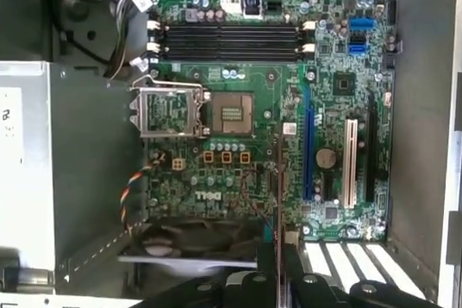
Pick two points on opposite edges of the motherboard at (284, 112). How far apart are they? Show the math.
Real size ≈ 24.8 cm
Opposite edges: (136, 103), (391, 120)
Apparent size = √((391 − 136)² + (120 − 103)²) = 256 px
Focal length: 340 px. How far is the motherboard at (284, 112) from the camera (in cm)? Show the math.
Depth = focal length × real size / apparent size = 340 × 24.8 / 256 = 32.9 cm
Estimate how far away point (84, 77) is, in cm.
24.5
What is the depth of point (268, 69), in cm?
33.9
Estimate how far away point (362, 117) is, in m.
0.34
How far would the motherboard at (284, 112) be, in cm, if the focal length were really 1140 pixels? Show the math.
Depth = focal length × real size / apparent size = 1140 × 24.8 / 256 = 110.4 cm
